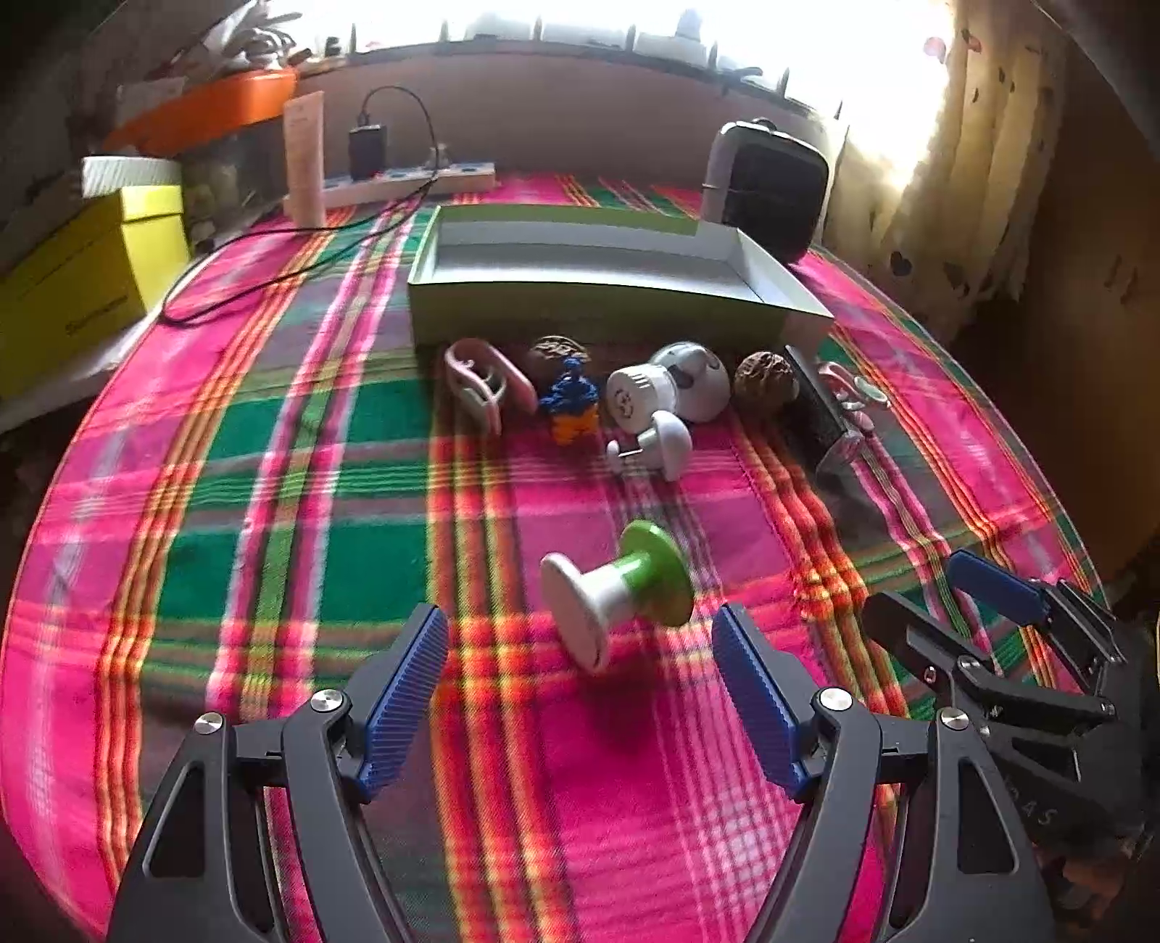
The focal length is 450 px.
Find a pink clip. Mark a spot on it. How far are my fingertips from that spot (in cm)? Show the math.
Where the fingertips would meet: at (579, 609), depth ≈ 13.1 cm
Pink clip: at (481, 374), depth ≈ 18.2 cm
Ahead = object depth - fingertip depth = 18.2 - 13.1 = 5.1 cm
Right of the fingertips ≈ -4.2 cm
Down from the fingertips ≈ -8.5 cm
Distance = √(ahead² + right² + down²) = √(5.1² + (-4.2)² + (-8.5)²) = 10.8 cm
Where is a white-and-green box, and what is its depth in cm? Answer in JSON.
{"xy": [549, 250], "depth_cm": 29.8}
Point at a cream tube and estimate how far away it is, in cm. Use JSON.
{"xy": [304, 185], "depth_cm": 28.0}
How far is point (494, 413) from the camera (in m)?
0.165
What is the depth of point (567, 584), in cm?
10.6
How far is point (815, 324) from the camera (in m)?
0.226
